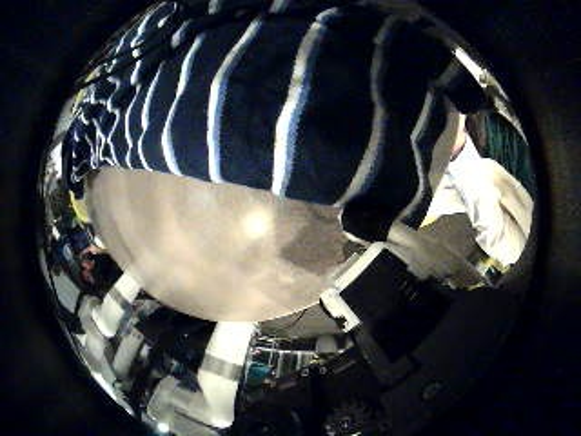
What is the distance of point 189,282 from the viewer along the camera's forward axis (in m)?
0.126

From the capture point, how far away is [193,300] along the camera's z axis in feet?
0.516

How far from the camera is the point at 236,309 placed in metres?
0.145

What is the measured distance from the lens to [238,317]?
0.515 ft

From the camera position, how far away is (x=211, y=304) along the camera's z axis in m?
0.149

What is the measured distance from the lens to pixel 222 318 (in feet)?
0.567

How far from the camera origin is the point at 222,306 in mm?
145

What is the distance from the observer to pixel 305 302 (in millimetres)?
118
